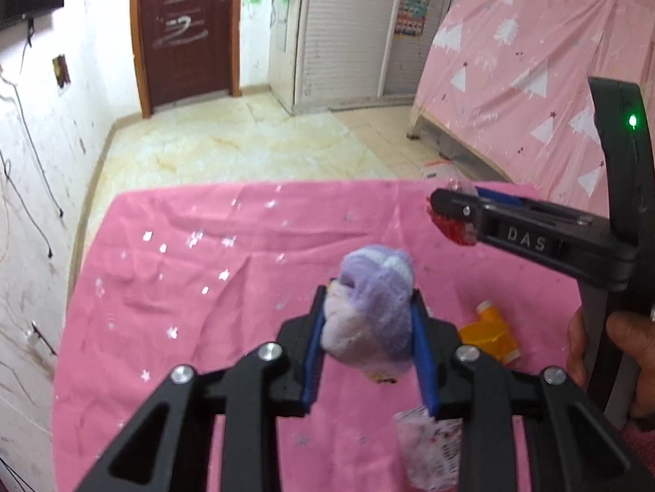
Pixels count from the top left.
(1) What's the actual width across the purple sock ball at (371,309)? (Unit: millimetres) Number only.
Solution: 30
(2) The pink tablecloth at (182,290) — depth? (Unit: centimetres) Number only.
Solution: 20.5
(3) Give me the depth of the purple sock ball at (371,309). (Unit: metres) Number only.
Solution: 0.095
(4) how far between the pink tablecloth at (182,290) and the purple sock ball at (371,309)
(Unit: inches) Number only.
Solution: 7.5
